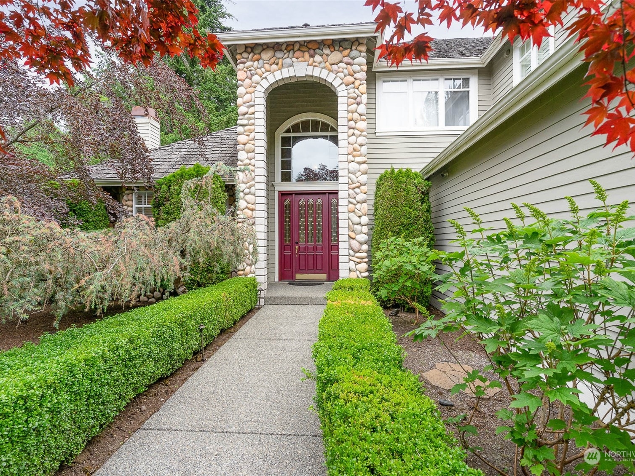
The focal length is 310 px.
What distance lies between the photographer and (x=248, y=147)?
21.0ft

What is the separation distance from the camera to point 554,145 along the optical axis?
10.2 ft

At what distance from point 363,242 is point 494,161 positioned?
8.79ft

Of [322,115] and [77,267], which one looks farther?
[322,115]

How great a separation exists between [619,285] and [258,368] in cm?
316

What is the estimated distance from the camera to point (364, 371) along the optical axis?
6.69 feet

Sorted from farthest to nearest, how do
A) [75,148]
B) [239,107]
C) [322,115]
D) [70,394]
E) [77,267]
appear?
[322,115], [239,107], [75,148], [77,267], [70,394]

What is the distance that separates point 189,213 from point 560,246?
14.3ft

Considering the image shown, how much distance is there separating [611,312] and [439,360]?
2.53m

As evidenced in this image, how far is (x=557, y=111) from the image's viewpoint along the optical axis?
306cm

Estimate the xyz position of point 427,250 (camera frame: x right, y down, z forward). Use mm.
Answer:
(1492, 163, 4324)

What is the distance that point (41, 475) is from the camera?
1.75m

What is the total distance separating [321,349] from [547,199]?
2.74 metres

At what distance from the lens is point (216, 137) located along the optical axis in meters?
9.56

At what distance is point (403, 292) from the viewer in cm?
568

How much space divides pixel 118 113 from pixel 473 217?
6334mm

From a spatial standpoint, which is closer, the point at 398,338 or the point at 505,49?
the point at 398,338

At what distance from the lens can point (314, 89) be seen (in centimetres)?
791

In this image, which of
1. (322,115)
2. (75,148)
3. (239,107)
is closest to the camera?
(75,148)

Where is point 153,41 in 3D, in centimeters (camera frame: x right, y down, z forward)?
(-128, -153, 240)

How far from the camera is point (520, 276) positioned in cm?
155

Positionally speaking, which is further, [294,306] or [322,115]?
[322,115]

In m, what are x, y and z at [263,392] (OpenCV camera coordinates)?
(-0.51, 1.46, 2.94)
